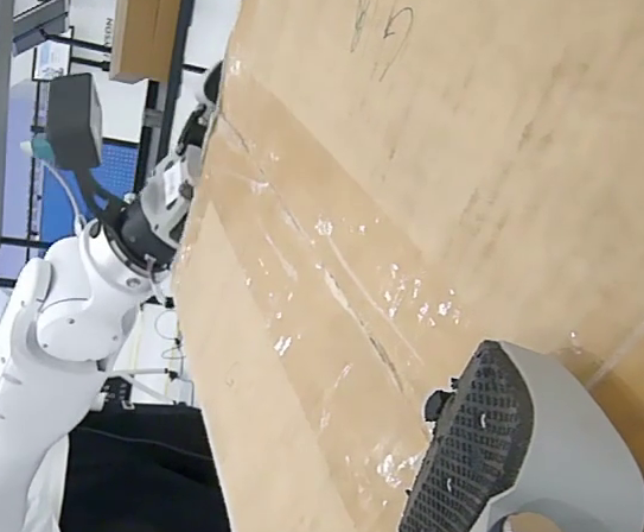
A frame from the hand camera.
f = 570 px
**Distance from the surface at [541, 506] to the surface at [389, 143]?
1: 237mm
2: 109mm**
2

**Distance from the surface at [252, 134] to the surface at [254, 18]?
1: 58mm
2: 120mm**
1

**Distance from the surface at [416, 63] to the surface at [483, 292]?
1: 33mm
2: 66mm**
2

